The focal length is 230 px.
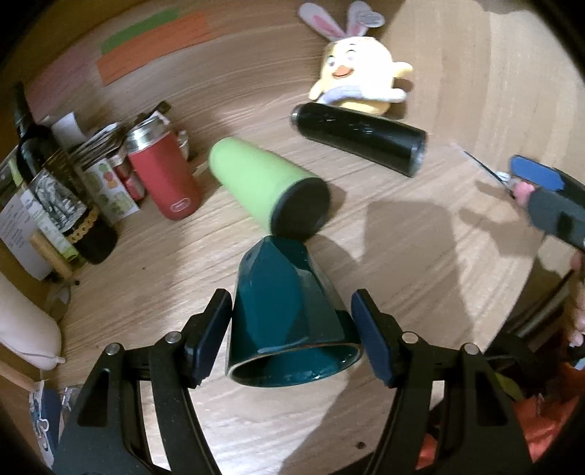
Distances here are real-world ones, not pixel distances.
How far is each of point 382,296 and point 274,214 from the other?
0.355ft

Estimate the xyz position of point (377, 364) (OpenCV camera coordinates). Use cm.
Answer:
(3.3, 4.9, 7.3)

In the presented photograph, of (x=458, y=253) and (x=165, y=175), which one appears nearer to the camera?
(x=458, y=253)

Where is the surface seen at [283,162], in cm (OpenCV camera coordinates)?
(-0.9, -6.8, 19.9)

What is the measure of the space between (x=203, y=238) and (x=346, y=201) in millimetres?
164

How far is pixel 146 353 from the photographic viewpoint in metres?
0.065

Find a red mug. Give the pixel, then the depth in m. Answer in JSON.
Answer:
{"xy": [165, 175], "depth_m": 0.215}

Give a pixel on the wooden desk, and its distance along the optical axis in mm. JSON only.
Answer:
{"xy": [402, 256], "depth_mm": 186}

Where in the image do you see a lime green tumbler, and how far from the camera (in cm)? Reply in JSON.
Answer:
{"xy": [263, 186], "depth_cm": 18.6}

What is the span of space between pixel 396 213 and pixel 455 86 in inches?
11.00

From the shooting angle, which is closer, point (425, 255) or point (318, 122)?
point (425, 255)

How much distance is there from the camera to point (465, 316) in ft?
0.445

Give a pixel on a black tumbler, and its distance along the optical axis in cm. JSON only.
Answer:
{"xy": [362, 137], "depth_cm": 25.8}

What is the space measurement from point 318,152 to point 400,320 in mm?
260

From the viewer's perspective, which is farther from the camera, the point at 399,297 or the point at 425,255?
the point at 425,255

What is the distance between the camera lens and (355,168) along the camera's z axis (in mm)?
283

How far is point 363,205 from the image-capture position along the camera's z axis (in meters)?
0.235

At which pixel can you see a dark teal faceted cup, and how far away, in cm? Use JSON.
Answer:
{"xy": [289, 311], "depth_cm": 9.5}

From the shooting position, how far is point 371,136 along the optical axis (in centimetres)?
24.8

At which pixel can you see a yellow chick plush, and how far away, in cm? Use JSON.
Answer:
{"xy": [358, 79], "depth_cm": 30.0}

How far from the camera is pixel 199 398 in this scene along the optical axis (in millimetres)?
125

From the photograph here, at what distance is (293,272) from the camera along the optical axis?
113 millimetres

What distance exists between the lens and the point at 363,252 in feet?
0.640
